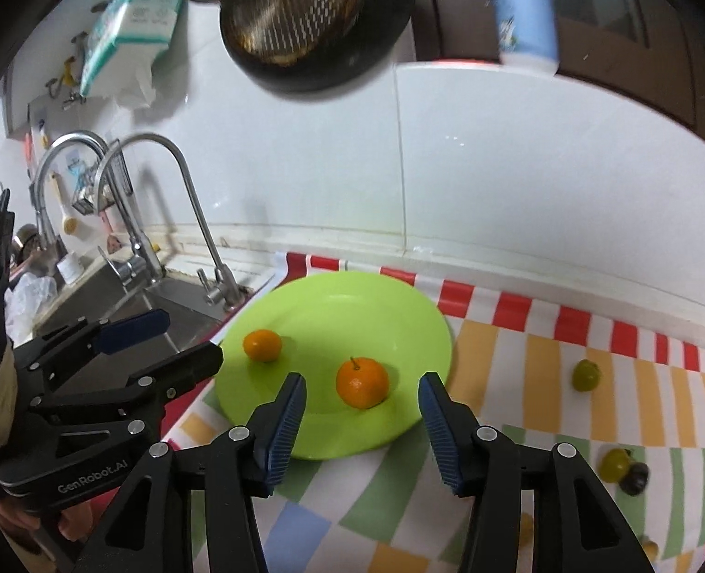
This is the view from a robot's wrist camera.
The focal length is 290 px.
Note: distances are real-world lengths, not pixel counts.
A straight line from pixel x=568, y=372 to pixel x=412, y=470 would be 171 millimetres long.
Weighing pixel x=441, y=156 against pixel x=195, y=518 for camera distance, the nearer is pixel x=195, y=518.
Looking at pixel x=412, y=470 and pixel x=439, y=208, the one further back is pixel x=439, y=208.
